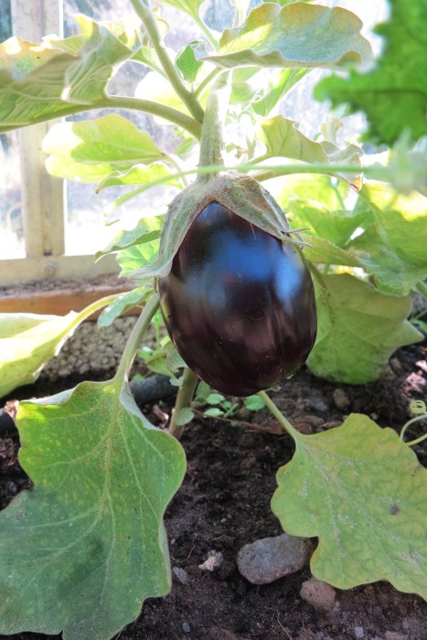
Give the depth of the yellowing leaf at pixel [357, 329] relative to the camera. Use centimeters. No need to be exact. 87 centimeters.
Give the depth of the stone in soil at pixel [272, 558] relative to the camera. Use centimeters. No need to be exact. 72 centimeters.
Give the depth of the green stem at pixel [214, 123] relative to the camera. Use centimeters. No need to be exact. 65 centimeters.
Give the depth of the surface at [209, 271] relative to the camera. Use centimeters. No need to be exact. 61 centimeters.
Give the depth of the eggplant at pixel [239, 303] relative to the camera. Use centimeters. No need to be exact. 61 centimeters.
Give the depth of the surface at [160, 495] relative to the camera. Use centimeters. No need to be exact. 65 centimeters.
